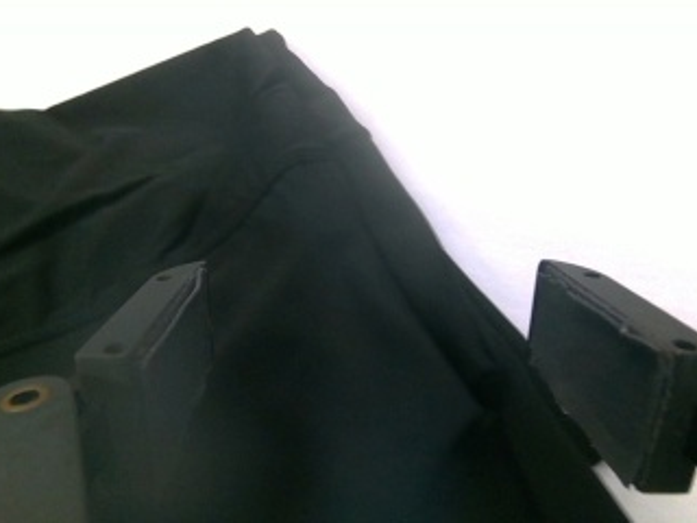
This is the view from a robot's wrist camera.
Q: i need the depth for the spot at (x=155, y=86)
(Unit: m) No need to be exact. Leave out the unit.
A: 0.21
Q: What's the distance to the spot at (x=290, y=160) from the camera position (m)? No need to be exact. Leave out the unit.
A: 0.17
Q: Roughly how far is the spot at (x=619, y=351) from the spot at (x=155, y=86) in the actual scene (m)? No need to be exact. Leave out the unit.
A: 0.21
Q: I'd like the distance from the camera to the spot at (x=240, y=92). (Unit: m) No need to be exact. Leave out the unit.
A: 0.20
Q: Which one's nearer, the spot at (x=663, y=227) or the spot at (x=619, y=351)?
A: spot at (x=619, y=351)
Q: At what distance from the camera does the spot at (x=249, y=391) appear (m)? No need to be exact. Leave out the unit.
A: 0.12
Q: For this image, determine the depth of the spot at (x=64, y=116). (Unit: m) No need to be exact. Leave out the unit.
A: 0.22
